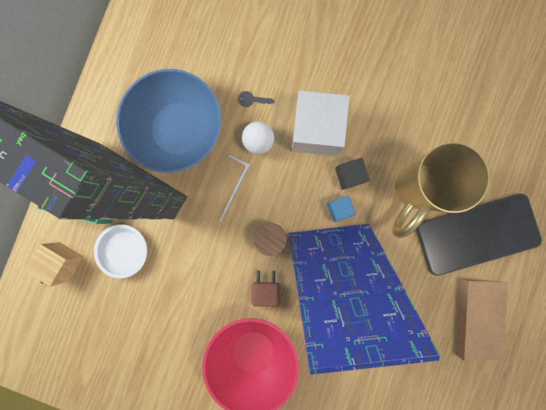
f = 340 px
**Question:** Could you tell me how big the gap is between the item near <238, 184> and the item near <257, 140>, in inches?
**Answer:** 0.7

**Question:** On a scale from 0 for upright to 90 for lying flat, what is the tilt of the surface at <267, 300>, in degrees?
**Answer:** 90

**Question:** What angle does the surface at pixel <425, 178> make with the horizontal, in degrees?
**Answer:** 0

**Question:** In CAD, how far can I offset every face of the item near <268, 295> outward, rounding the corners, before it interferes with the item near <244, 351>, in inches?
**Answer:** 0.7

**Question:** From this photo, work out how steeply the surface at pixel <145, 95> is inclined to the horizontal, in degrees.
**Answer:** 56

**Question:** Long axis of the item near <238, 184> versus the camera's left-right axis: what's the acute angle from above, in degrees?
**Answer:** 64

